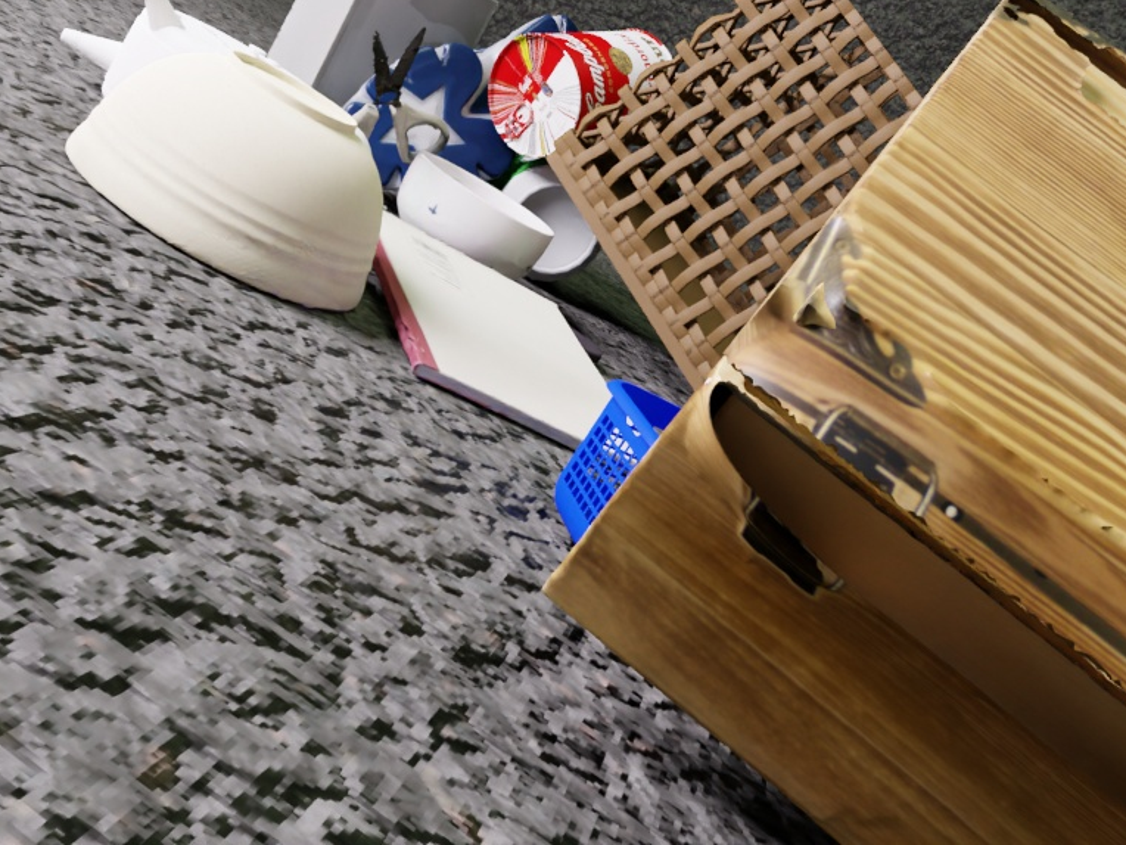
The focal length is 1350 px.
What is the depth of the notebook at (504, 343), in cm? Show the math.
Edge pixels: (374, 270), (607, 397)
Real size ~ 14.0 cm
Size in pixels = sqrt((607 - 374)**2 + (397 - 270)**2) = 265 px
Depth = focal length * real size / size in pixels = 1350 * 14.0 / 265 = 71.3 cm
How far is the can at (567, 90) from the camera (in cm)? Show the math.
Edge pixels: (505, 144), (647, 32)
Real size ~ 13.1 cm
Size in pixels = sqrt((647 - 505)**2 + (144 - 32)**2) = 181 px
Depth = focal length * real size / size in pixels = 1350 * 13.1 / 181 = 97.7 cm
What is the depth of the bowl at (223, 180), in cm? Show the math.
Edge pixels: (92, 108), (365, 285)
Real size ~ 15.1 cm
Size in pixels = sqrt((365 - 92)**2 + (285 - 108)**2) = 325 px
Depth = focal length * real size / size in pixels = 1350 * 15.1 / 325 = 62.7 cm
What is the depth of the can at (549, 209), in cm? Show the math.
Edge pixels: (528, 165), (564, 275)
Real size ~ 8.9 cm
Size in pixels = sqrt((564 - 528)**2 + (275 - 165)**2) = 116 px
Depth = focal length * real size / size in pixels = 1350 * 8.9 / 116 = 103.6 cm
